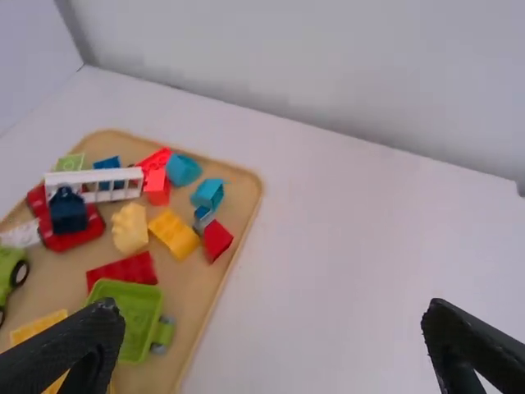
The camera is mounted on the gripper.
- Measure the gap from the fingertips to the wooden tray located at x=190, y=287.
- 267 mm
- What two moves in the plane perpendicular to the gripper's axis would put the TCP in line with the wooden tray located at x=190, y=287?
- left by 85 mm; down by 161 mm
